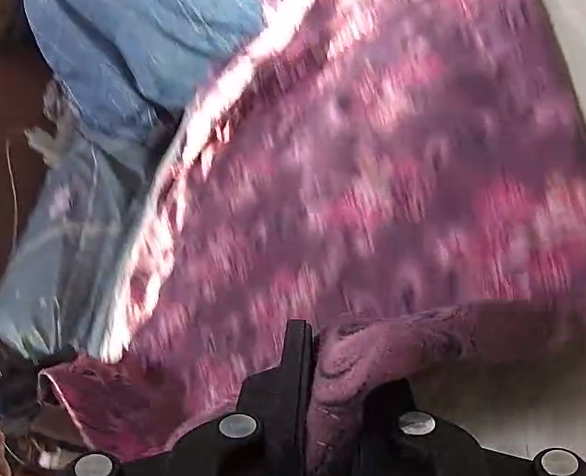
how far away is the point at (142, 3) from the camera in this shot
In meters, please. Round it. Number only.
0.63
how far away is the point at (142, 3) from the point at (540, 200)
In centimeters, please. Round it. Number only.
67
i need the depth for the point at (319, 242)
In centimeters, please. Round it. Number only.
24
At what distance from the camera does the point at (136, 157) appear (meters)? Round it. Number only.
0.79
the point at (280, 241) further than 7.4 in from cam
Yes.
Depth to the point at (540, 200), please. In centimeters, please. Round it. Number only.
15
